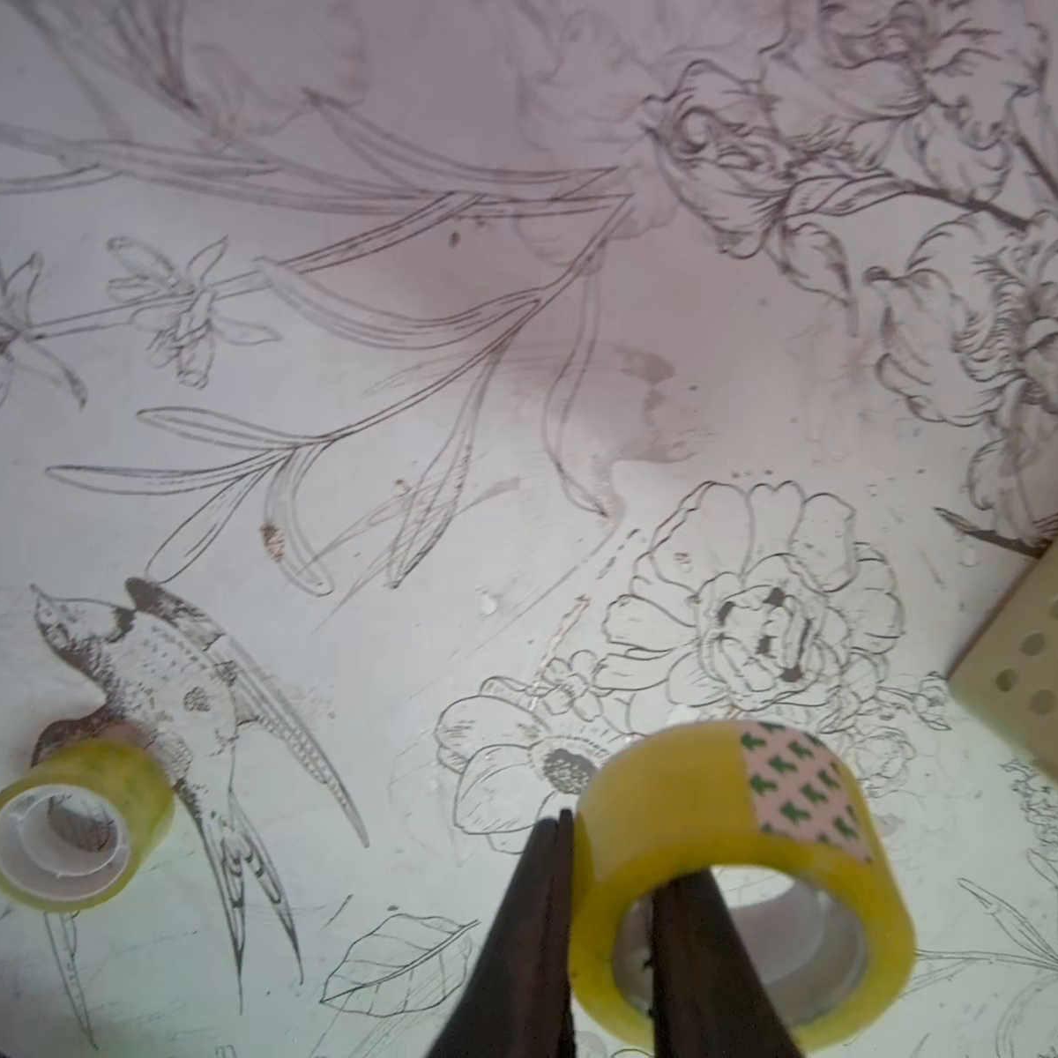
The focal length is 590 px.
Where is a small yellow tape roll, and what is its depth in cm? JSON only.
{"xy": [71, 828], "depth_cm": 18.7}
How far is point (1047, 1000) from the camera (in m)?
0.27
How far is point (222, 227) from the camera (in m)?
0.17
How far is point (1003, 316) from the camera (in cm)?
20.5
